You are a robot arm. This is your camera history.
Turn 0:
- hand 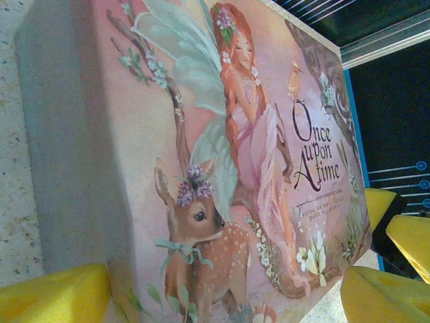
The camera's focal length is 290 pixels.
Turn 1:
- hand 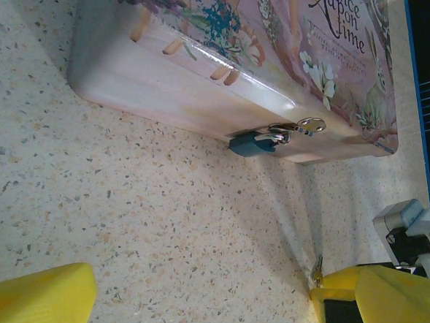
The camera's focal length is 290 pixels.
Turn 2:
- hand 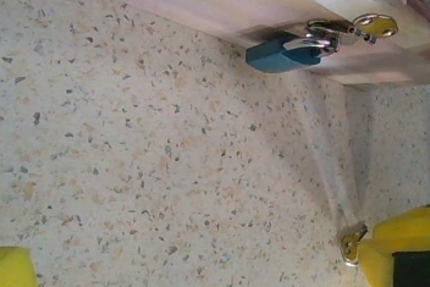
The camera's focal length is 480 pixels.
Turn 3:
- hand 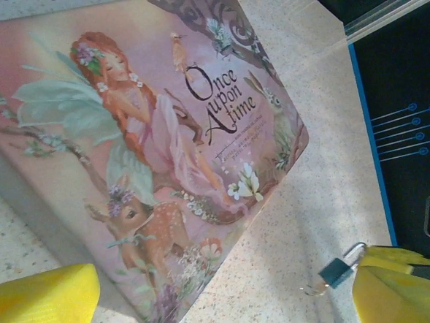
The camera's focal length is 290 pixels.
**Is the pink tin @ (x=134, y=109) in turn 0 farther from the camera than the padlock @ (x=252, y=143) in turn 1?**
nope

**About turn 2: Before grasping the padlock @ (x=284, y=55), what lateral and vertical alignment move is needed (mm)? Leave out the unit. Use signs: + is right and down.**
10, 0

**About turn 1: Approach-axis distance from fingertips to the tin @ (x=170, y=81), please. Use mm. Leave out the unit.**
67

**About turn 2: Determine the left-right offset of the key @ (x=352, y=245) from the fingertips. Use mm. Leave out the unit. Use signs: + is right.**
57

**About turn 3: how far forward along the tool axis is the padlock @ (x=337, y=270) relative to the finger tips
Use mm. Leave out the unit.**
124

